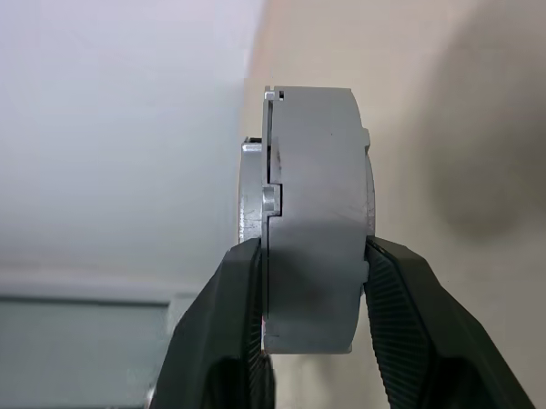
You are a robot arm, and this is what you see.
Compute the depth of the lid seen at (250, 195) in camera coordinates. (in inches) No need to be exact. Digits only. Answer: 4
Find the depth of the spot at (251, 54). (in inches) No need to be exact. Digits only. Answer: 29
Say the depth of the spot at (444, 228). (in inches) No need to be exact. Digits only. Answer: 7
